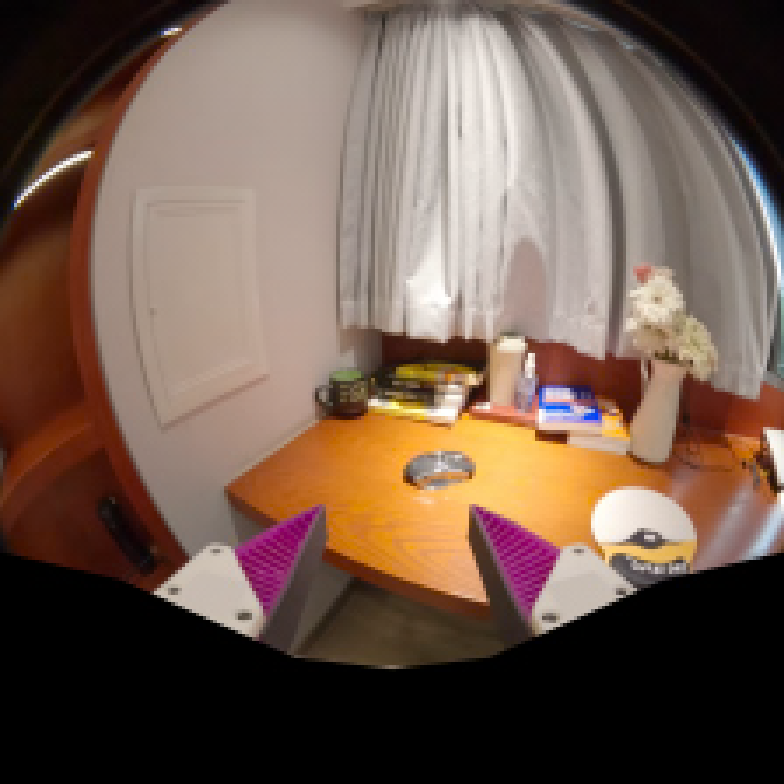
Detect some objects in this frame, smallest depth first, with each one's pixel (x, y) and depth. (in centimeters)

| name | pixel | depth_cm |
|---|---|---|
| yellow book | [614, 435] | 51.2 |
| blue book | [561, 407] | 61.3 |
| clear spray bottle | [530, 379] | 62.9 |
| beige cylindrical container | [505, 355] | 64.9 |
| dark mug | [344, 393] | 69.1 |
| yellow book | [449, 407] | 69.3 |

